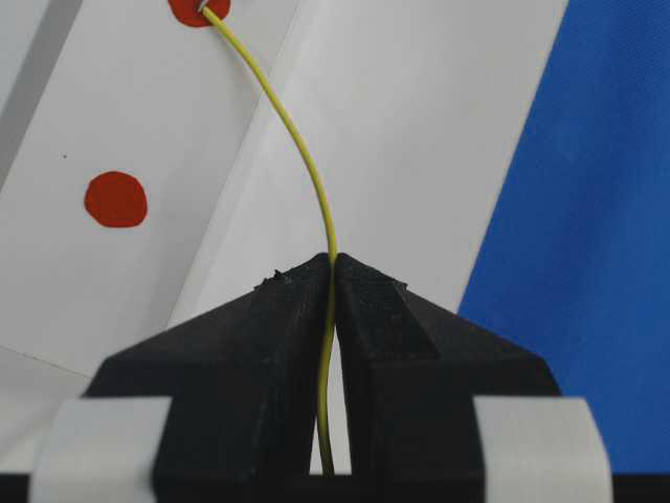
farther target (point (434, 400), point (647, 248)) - point (647, 248)
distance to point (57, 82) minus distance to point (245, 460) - 115 millimetres
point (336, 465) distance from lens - 218 millimetres
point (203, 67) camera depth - 186 millimetres
